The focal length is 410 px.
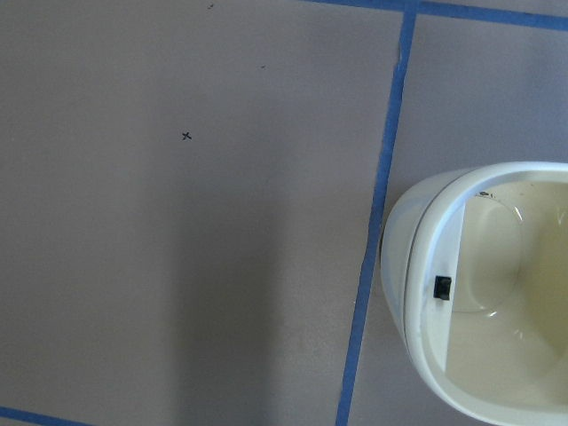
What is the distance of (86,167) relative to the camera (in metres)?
0.355

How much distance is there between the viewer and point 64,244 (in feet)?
1.189

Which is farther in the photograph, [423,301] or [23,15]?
[23,15]

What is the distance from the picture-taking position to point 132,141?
0.350m

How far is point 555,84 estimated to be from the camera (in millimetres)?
317

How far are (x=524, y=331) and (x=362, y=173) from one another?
0.173 m

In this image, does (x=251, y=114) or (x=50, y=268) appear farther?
(x=50, y=268)

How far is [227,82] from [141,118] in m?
0.079

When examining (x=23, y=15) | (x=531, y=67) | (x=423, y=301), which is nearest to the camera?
(x=423, y=301)

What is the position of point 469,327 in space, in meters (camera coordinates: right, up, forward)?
(0.148, -0.093, 0.329)

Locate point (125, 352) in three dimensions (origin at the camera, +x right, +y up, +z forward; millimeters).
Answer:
(-142, -126, 365)

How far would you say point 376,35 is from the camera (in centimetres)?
32.6

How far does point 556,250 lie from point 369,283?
0.456 ft

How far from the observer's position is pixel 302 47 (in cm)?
33.2

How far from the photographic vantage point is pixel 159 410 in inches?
14.45

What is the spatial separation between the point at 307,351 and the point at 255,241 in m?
0.104

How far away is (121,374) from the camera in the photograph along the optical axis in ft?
1.205

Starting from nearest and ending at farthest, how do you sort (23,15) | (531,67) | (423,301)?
(423,301) → (531,67) → (23,15)

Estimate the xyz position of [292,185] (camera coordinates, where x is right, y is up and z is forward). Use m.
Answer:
(0.006, 0.021, 0.341)

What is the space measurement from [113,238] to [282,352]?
178 mm

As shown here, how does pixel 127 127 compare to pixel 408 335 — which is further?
pixel 127 127

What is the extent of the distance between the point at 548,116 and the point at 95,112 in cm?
36.9

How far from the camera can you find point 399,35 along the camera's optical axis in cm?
32.4
